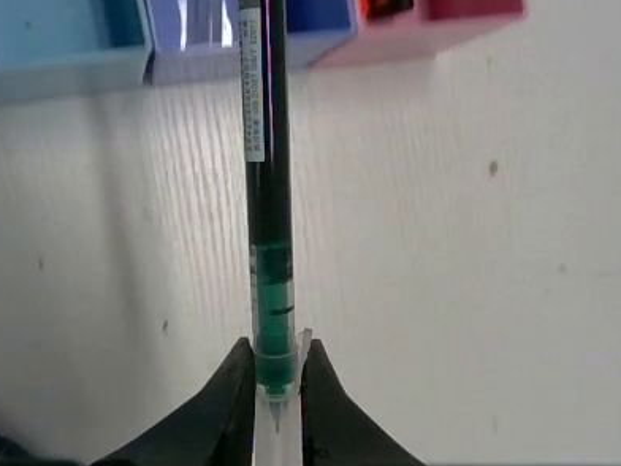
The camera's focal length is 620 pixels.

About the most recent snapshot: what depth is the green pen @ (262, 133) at Roughly 12.7 centimetres.
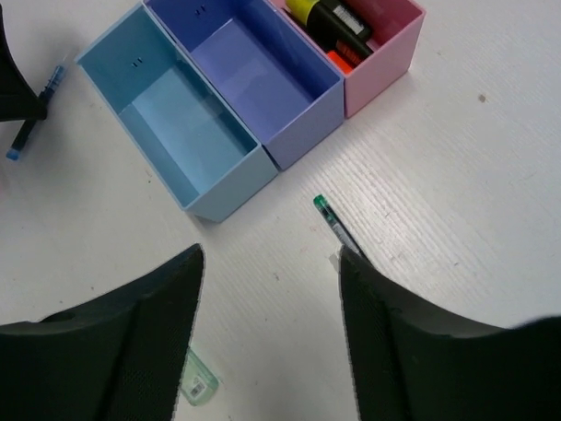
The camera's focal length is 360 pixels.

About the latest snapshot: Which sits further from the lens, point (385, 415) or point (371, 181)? Point (371, 181) is further.
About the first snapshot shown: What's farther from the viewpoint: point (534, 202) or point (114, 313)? Point (534, 202) is farther.
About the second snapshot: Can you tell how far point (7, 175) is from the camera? Depth: 38.3 centimetres.
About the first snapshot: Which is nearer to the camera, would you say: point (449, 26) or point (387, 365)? I'd say point (449, 26).
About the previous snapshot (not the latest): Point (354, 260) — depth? Approximately 31.7 centimetres.
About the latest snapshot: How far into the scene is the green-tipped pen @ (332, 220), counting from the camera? Roughly 30.1 centimetres.
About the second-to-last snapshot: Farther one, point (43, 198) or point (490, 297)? Point (490, 297) is the more distant one.
